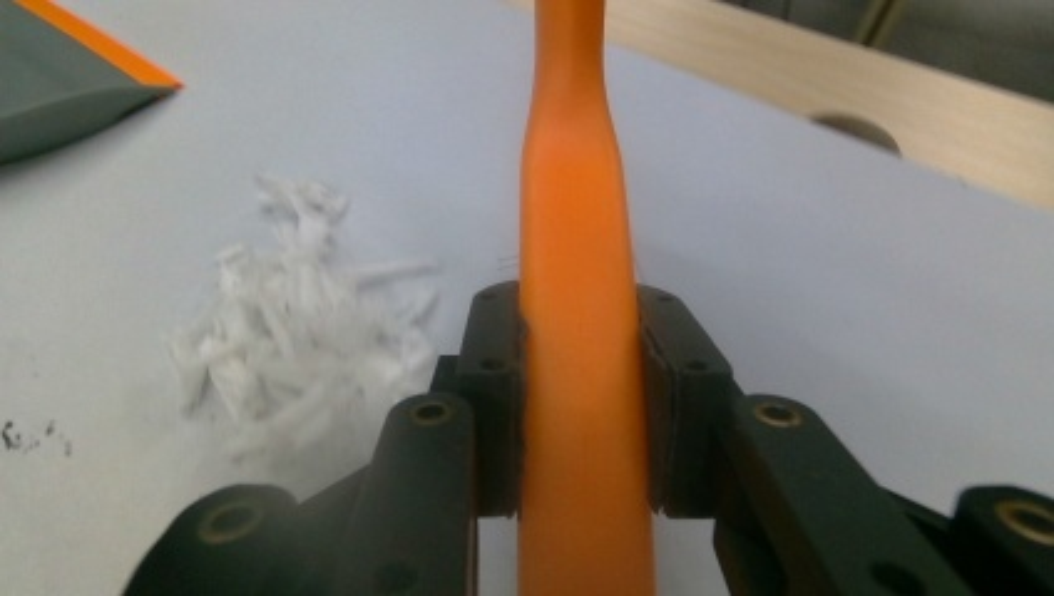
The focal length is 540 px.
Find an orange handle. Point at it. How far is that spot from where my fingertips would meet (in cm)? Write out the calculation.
Where the fingertips would meet: pixel (569, 328), depth ≈ 11.2 cm
Orange handle: pixel (582, 515), depth ≈ 7.6 cm
Ahead = object depth − fingertip depth = 7.6 − 11.2 = -3.6 cm
Right of the fingertips ≈ -0.1 cm
Down from the fingertips ≈ 2.4 cm
Total distance = √(ahead² + right² + down²) = √((-3.6)² + (-0.1)² + 2.4²) = 4.3 cm
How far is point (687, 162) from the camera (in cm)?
24.1
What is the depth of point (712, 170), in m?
0.24
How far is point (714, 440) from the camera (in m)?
0.07
